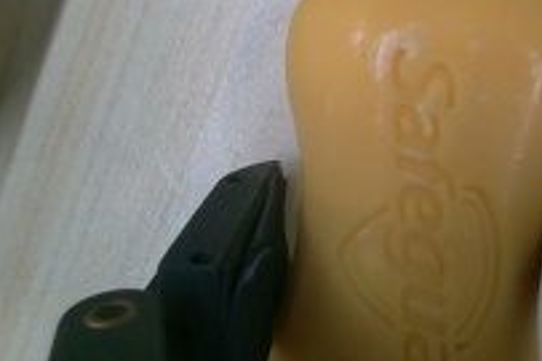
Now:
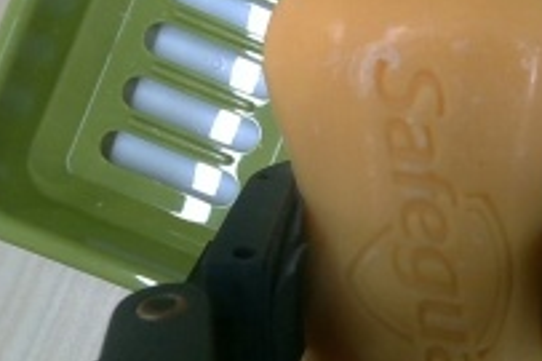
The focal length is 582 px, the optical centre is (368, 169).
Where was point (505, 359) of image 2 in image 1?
moved
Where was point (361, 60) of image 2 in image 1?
moved
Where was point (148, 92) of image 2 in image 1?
out of view
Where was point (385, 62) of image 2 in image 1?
moved
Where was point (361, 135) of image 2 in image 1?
moved
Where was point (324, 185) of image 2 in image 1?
moved
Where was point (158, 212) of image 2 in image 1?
out of view
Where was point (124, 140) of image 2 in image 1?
out of view
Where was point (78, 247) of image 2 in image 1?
out of view
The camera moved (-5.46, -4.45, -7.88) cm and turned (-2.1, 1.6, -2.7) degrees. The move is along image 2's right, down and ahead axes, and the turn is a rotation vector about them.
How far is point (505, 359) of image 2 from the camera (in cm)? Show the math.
In image 1: it moved, so can't triangulate
Depth by eye ≈ 7.9 cm
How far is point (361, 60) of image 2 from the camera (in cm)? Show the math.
In image 1: it moved, so can't triangulate
Depth by eye ≈ 7.3 cm
